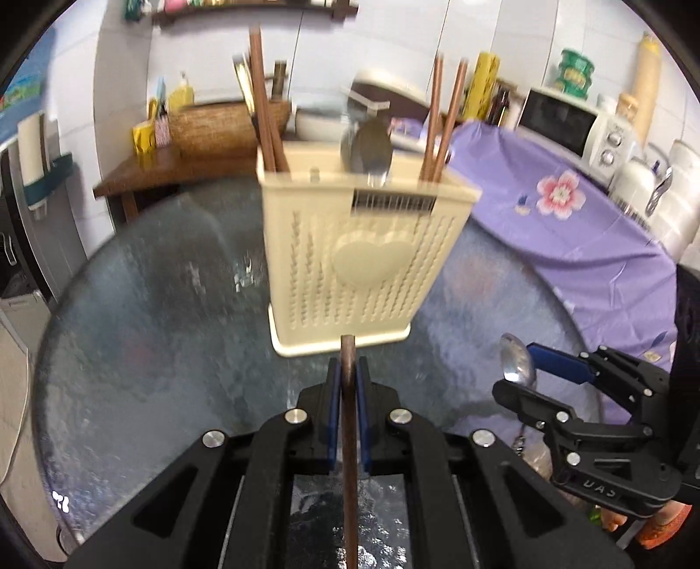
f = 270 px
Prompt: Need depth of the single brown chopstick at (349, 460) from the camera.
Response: 10.9 cm.

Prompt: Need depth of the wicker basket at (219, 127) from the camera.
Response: 51.2 cm.

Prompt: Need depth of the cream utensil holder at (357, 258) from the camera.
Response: 17.1 cm.

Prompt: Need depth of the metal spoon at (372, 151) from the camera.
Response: 17.1 cm.

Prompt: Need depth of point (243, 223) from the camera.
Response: 37.9 cm.

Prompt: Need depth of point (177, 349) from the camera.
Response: 21.3 cm.

